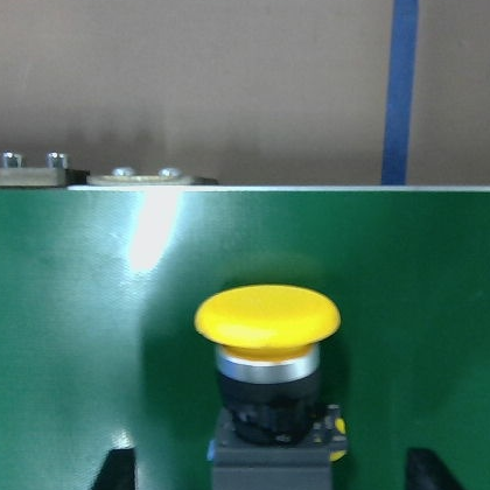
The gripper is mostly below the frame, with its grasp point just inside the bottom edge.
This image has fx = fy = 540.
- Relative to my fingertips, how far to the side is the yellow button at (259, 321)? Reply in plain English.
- The side-to-side move that centers the gripper on the yellow button at (259, 321) is 0.6 cm to the left.
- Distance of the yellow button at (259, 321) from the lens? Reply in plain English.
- In this image, the depth of the yellow button at (259, 321) is roughly 14.6 cm.
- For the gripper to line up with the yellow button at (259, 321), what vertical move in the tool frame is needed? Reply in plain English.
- To line the gripper up with the yellow button at (259, 321) in its own frame, it must move 4.6 cm up.
